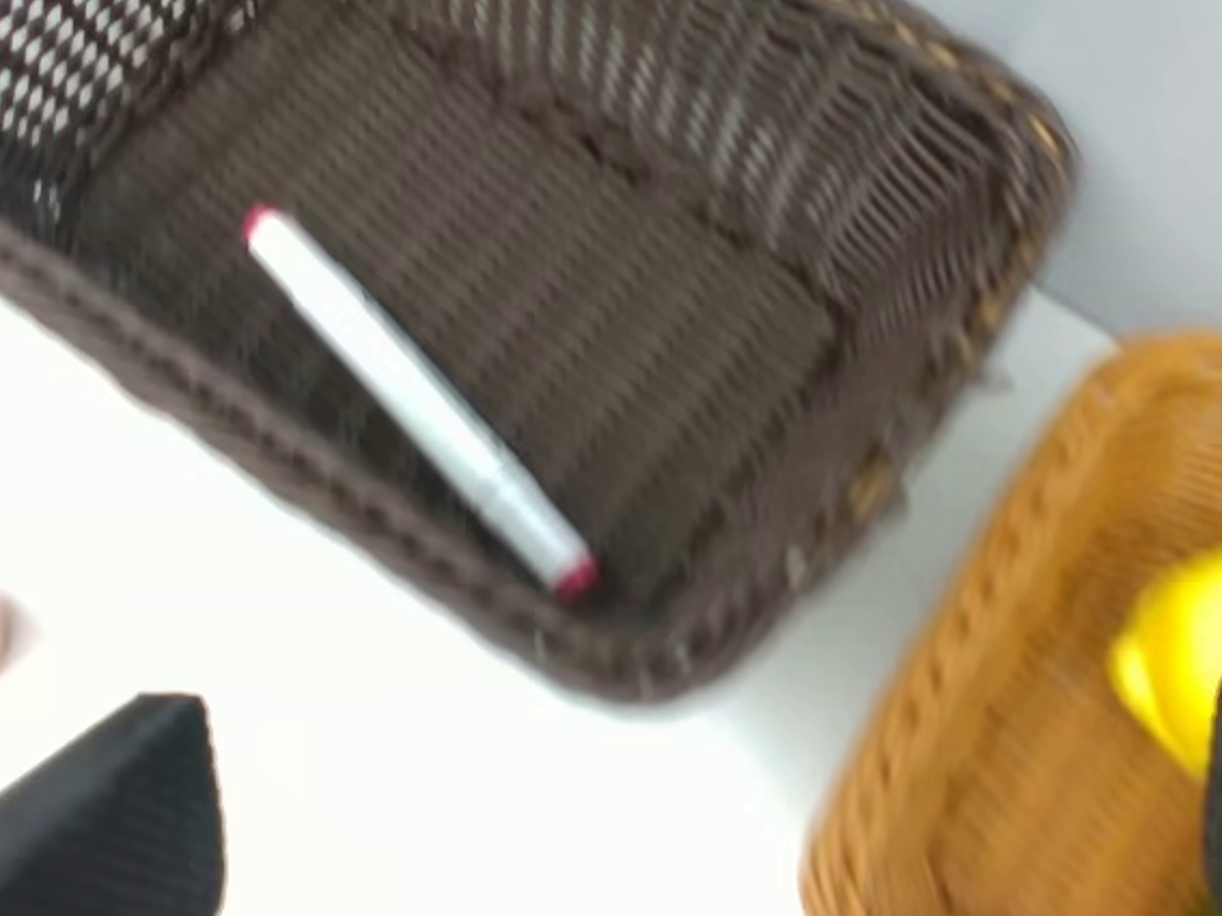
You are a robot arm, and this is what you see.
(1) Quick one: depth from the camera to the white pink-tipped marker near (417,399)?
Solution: about 39.1cm
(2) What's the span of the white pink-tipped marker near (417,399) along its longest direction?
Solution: about 16.4cm
